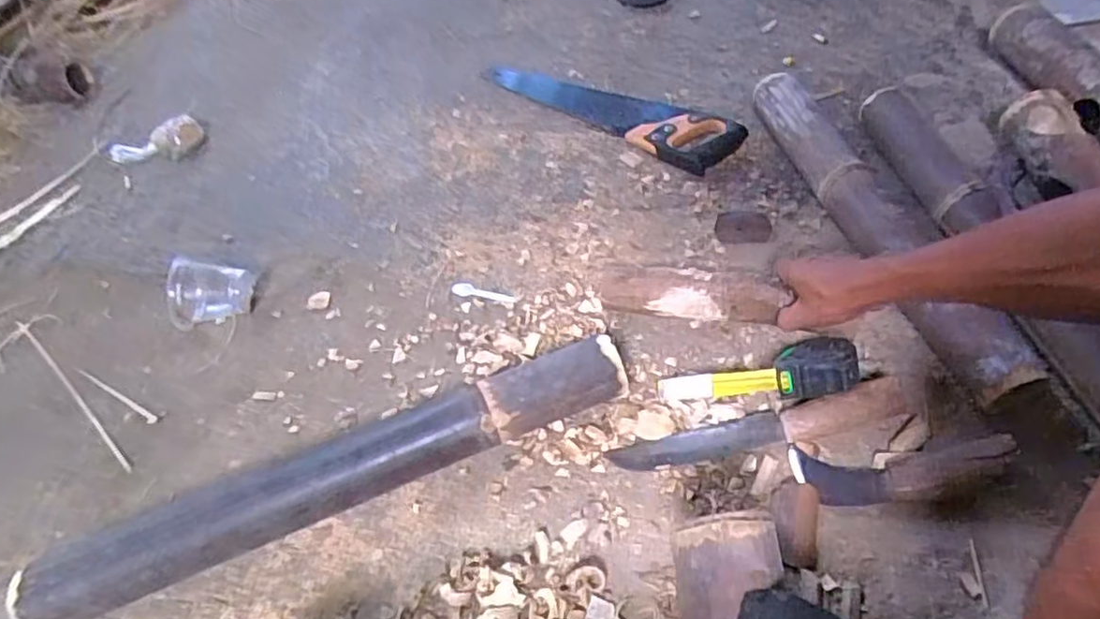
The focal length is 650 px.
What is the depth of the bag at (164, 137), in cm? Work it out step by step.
Edge pixels: (115, 163), (203, 124)
Real size across the line of sight ≈ 14.7 cm
Apparent size = √((203 - 115)² + (163 - 124)²) = 96 px
Distance from the camera = focal length × real size / apparent size = 650 × 14.7 / 96 = 99.5 cm
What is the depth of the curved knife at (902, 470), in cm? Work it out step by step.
Edge pixels: (789, 463), (1017, 450)
Real size across the line of sight ≈ 21.5 cm
Apparent size = √((1017 - 789)² + (463 - 450)²) = 228 px
Distance from the camera = focal length × real size / apparent size = 650 × 21.5 / 228 = 61.3 cm
